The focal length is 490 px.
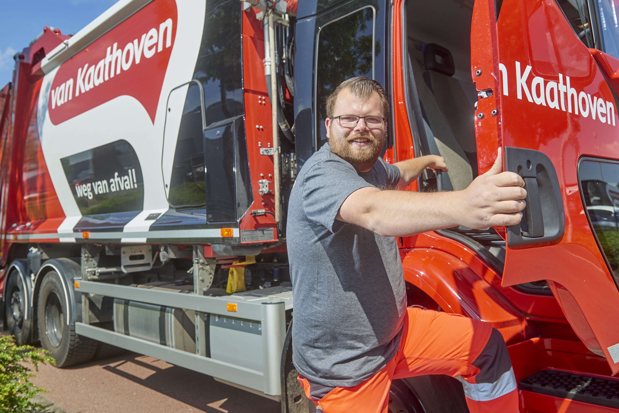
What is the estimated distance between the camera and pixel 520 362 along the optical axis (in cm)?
200

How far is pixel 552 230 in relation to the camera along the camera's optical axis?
1.35 m

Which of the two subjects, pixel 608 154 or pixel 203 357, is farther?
pixel 203 357

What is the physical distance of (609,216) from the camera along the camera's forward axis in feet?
5.39

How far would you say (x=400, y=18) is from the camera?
2.29 metres

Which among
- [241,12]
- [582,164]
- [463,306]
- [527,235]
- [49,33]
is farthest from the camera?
[49,33]

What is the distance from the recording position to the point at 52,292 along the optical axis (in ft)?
17.2

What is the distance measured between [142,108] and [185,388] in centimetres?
245

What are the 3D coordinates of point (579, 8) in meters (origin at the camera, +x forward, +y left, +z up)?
(1.83, -1.03, 0.75)

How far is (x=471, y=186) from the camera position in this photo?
1174 millimetres

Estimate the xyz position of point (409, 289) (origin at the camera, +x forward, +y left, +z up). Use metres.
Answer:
(2.31, -0.47, -0.39)

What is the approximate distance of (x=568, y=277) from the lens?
1411 mm

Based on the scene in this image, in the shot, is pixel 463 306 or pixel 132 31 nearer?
pixel 463 306

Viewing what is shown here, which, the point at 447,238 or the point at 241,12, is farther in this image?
the point at 241,12

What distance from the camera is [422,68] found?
3.15 metres

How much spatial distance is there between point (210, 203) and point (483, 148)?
7.03 feet

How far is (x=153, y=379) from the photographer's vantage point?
4.73 meters

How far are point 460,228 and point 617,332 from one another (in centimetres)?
106

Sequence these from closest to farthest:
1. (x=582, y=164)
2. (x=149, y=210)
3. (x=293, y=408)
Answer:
1. (x=582, y=164)
2. (x=293, y=408)
3. (x=149, y=210)

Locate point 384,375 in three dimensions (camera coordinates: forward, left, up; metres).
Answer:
(1.75, -0.27, -0.60)

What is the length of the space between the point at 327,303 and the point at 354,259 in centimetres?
18

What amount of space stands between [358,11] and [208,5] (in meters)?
1.27

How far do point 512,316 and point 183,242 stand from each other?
2.25 m
